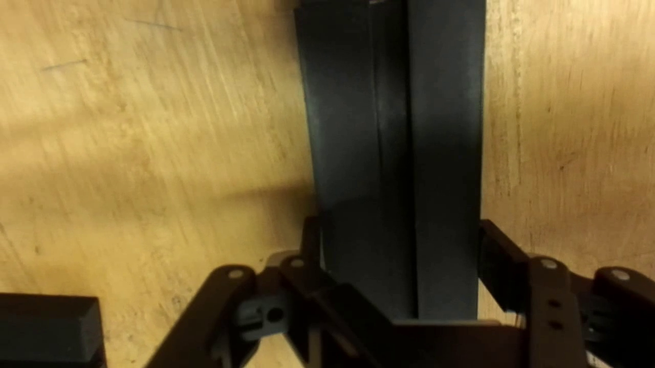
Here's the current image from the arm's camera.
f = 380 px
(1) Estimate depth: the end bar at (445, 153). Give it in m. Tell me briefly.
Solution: The end bar at (445, 153) lies at roughly 0.141 metres from the camera.
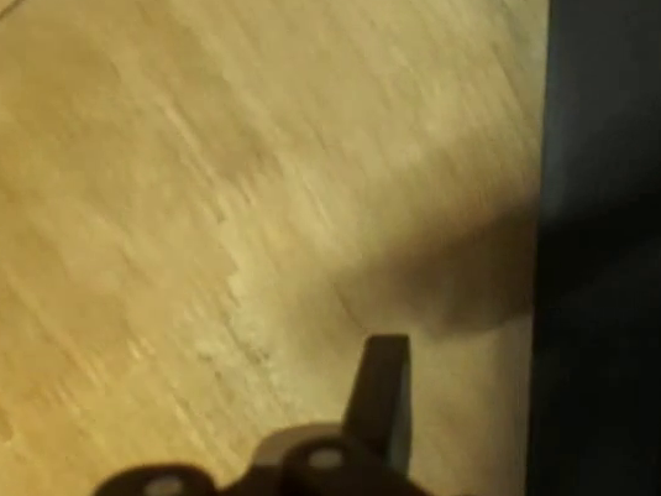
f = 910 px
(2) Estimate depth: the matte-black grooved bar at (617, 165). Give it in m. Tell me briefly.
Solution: The matte-black grooved bar at (617, 165) lies at roughly 0.144 metres from the camera.
